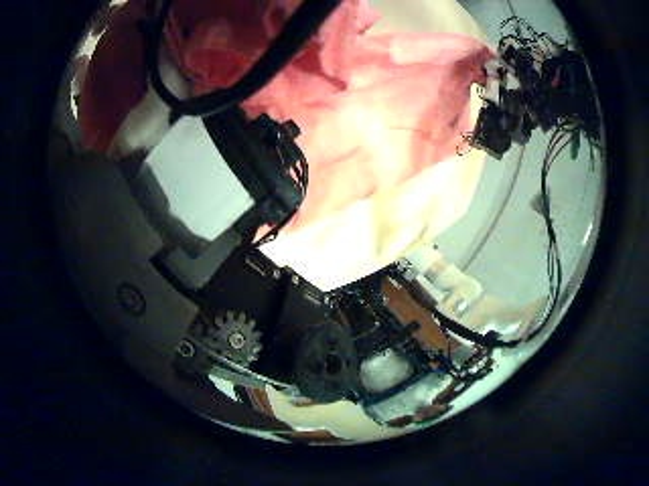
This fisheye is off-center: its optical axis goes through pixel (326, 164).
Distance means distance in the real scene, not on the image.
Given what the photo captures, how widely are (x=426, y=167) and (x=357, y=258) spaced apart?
0.812ft

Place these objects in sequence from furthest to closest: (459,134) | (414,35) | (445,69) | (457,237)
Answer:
(457,237) → (459,134) → (445,69) → (414,35)

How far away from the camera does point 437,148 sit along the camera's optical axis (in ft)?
0.902

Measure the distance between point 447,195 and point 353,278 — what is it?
354 mm

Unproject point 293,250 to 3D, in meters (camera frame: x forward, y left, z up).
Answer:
(0.229, 0.055, -0.142)

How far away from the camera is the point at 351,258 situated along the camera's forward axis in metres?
0.297

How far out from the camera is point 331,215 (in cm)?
23.0

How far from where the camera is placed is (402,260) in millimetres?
485

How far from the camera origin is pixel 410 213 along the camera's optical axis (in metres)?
0.319

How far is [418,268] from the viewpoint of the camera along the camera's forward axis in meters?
0.407

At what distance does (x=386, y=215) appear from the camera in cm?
28.3

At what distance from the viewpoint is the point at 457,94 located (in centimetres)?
25.0

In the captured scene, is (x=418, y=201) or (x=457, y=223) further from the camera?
(x=457, y=223)

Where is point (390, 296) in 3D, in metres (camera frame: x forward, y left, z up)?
(1.149, -0.639, -1.336)

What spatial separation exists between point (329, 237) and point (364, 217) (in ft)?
0.230

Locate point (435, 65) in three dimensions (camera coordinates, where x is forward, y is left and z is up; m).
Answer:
(0.204, -0.192, 0.174)

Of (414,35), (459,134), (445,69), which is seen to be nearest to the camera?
(414,35)

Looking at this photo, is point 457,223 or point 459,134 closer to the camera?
point 459,134

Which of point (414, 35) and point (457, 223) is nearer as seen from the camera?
point (414, 35)

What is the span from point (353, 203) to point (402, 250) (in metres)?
0.295

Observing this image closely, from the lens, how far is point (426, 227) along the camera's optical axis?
1.284 feet

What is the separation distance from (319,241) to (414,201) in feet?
0.730

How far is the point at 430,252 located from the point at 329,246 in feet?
1.332
